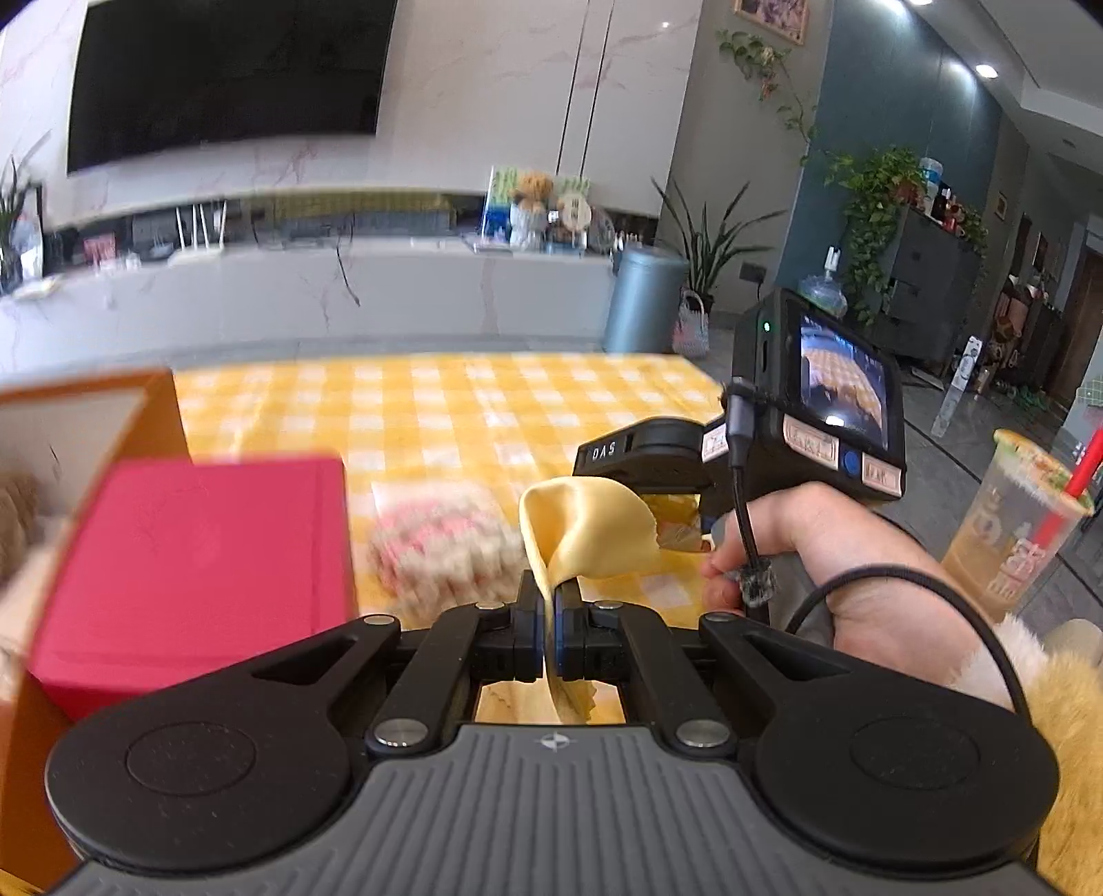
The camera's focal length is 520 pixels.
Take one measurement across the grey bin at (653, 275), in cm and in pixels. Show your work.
Actual size ≈ 22.1 cm
Edge pixels: (612, 296), (677, 310)
Size in the image = √((677 − 612)² + (310 − 296)²) = 66 px
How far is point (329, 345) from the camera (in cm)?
146.2
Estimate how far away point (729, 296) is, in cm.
220.5
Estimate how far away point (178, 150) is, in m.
1.113
